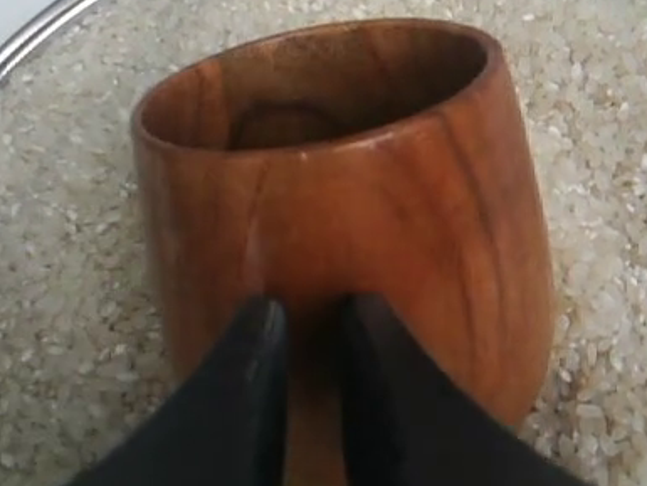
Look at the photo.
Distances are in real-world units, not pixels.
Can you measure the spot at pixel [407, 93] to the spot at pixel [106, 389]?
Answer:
9.1 cm
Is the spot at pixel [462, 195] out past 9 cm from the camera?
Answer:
Yes
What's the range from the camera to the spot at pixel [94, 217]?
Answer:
19.9 cm
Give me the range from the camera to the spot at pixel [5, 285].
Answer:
19.9 cm
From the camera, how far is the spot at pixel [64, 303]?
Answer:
19.0 cm
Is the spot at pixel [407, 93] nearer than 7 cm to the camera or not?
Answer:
No
